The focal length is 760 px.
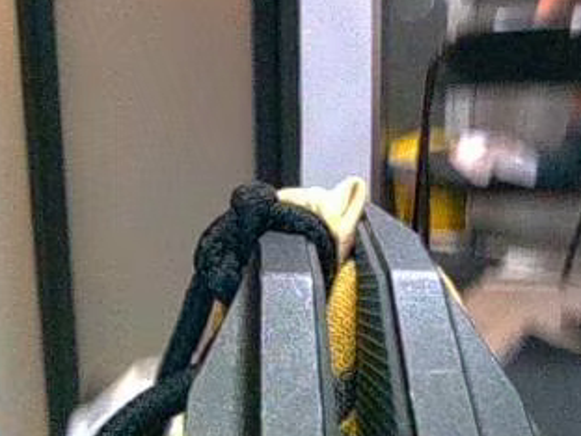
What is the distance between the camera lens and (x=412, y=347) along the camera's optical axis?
0.080 m

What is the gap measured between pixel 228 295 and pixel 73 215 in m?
0.893

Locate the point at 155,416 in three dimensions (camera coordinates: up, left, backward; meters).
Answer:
(-0.024, 0.017, -0.096)

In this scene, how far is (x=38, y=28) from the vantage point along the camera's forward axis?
0.891 meters

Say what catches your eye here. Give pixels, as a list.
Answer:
- black drawstring cord (198, 310)

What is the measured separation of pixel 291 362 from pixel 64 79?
89.9 cm

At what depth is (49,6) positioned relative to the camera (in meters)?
0.892

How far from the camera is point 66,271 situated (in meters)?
0.975

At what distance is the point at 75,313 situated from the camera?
0.989 m

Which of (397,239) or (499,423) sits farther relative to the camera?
(397,239)

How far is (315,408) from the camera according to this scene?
7.4cm

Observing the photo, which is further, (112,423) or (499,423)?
(112,423)

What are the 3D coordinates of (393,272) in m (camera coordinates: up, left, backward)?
(-0.006, -0.012, -0.089)

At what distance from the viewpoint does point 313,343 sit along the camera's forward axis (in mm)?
80

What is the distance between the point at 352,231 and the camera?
0.337 ft

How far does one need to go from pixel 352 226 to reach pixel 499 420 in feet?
0.116
